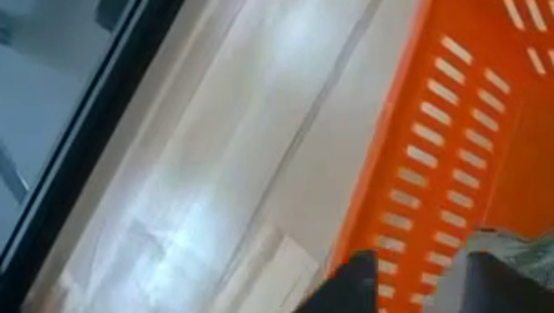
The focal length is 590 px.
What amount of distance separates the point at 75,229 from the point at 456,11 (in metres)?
0.273

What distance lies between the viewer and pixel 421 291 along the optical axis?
7.25 inches

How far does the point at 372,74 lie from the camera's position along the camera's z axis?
0.816ft

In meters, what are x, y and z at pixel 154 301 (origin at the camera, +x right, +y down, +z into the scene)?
(-0.059, 0.072, 0.303)

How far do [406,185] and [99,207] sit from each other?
0.763 feet

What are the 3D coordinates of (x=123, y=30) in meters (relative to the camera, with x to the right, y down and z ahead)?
(-0.087, -0.073, 0.363)

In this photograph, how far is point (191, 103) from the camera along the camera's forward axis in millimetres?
327

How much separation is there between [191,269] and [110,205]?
3.33 inches

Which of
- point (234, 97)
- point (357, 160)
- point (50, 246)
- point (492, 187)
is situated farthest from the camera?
point (50, 246)

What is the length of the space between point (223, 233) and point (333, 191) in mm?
65

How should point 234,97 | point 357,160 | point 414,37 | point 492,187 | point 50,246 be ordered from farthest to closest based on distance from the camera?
point 50,246, point 234,97, point 357,160, point 492,187, point 414,37

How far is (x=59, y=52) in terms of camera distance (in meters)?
2.321

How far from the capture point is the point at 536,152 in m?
0.187

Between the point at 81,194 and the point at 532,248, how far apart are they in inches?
11.01

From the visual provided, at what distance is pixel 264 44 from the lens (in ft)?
0.987

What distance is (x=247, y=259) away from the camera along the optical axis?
268 millimetres

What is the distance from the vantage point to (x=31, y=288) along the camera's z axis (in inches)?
14.92

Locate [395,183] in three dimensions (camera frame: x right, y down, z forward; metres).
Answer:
(0.035, 0.008, 0.171)

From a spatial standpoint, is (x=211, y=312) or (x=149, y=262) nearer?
(x=211, y=312)

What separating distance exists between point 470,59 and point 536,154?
40mm

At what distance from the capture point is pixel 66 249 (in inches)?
14.53

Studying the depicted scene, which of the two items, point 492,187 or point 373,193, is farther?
point 492,187

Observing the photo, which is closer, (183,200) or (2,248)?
(183,200)
